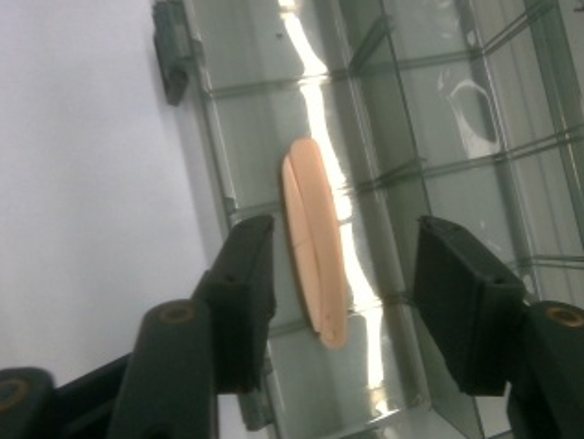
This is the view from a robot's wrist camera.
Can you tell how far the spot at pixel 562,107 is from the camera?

14.5 cm from the camera.

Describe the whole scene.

A see-through, greenish plastic box with dividers rests on a plain pale surface, with a bright streak of reflected light running along it. A long, narrow peach-coloured item lies in the box. Black gripper fingers reach in from the lower left and lower right.

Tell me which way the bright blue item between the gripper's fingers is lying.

The item between the fingers is peach, not bright blue, and it lies lengthwise along the box.

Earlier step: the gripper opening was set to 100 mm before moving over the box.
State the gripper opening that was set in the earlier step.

The gripper opening was set to 100 mm.

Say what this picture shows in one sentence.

A dark robot gripper is positioned over a clear, divided plastic box with a slim peach-coloured item lying inside it.

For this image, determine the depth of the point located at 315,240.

It's 15.1 cm away.

